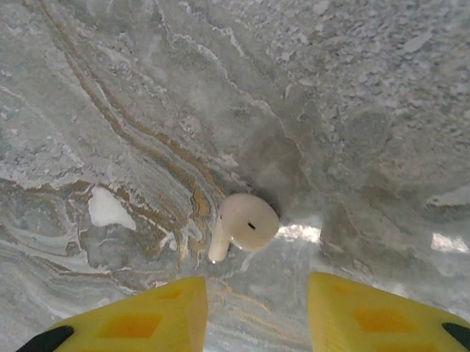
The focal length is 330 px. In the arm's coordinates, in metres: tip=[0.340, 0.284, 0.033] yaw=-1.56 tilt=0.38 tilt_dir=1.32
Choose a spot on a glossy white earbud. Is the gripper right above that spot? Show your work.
Glossy white earbud: pixel (247, 222)
Going straight down, the gripper lands at: (274, 257)
Gap right in the image ≈ -0.006 m
Gap up in the image ≈ 0.016 m
Image right, in the arm's axes = (cos(yaw), sin(yaw)) = (cos(-1.56), sin(-1.56)) = (0.011, -1.000)
Image up, in the arm's axes = (-sin(yaw), cos(yaw)) = (1.000, 0.011)
Move = gap right × image right + gap up × image up = -0.006 × (0.011, -1.000) + 0.016 × (1.000, 0.011) = (0.016, 0.006) m
New position = tip + move = (0.340, 0.284) + (0.016, 0.006) = (0.356, 0.290) m
Distance to move = √(0.016² + 0.006²) = 0.017 m
Lined up (within 0.02 m)? 0.017 < 0.02, so yes
